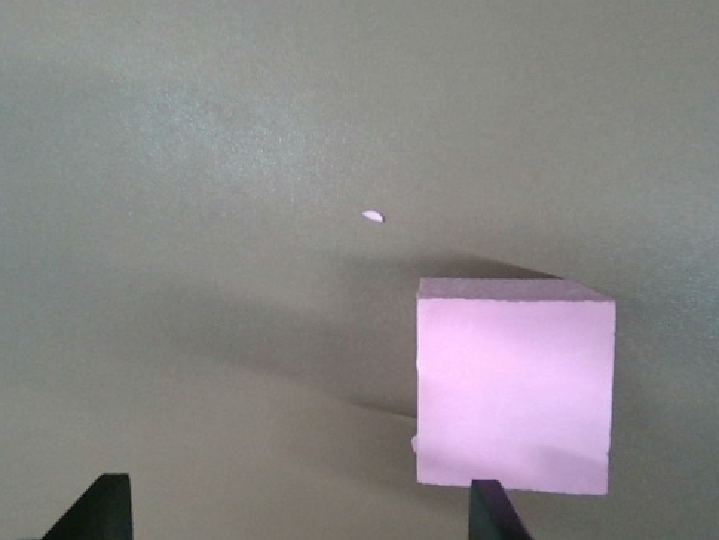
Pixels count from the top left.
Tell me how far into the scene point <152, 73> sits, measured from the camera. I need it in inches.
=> 9.7 in.
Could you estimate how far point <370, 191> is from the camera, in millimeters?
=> 239 mm.
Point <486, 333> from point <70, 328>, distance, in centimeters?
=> 19.5 cm.
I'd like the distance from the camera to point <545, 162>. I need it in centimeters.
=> 22.9 cm.
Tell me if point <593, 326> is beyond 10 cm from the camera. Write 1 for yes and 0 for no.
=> 1
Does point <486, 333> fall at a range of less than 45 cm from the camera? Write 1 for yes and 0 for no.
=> 1
